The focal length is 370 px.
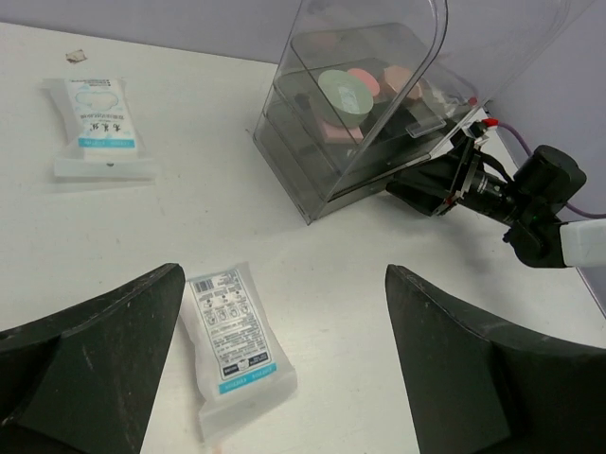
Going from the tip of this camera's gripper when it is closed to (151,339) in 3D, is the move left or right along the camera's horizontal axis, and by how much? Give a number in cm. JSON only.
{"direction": "left", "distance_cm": 4.1}

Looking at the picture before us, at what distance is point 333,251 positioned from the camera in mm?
523

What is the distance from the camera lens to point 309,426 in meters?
0.402

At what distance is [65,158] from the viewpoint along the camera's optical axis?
0.424 m

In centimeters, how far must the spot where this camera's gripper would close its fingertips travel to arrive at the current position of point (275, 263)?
33.5

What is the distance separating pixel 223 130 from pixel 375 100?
0.274 metres

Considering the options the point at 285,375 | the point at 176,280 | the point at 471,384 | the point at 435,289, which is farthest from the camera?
the point at 285,375

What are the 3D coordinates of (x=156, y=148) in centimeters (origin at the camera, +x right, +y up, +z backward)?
(-19.0, 11.3, -50.6)

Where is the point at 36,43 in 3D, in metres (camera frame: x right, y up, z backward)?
(-0.366, 0.265, -0.519)

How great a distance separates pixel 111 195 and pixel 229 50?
34.3cm

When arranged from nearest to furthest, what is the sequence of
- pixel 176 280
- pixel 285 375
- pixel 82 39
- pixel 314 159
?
1. pixel 176 280
2. pixel 285 375
3. pixel 314 159
4. pixel 82 39

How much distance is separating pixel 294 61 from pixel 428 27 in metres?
0.185

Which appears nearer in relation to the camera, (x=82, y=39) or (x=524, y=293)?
(x=82, y=39)

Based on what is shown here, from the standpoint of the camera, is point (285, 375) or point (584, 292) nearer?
point (285, 375)

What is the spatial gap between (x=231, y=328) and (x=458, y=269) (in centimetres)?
38.8

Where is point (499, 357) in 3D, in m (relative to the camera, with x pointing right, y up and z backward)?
(0.036, -0.023, -0.065)

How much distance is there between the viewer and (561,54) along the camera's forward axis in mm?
765

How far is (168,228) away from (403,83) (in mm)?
311

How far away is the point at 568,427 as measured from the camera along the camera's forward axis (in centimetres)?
5.3

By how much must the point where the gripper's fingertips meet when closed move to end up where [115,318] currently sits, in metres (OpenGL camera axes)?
(-0.042, -0.006, 0.052)

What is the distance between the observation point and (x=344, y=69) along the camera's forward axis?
38.2 cm

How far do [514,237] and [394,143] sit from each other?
220mm

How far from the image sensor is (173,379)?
1.244 feet

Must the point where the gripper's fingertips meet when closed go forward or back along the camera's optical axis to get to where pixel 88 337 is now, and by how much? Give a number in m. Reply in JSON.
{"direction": "back", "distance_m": 0.065}

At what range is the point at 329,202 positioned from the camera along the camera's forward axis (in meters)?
0.500

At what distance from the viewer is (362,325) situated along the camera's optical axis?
0.482 meters

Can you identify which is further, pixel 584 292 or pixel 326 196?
pixel 584 292
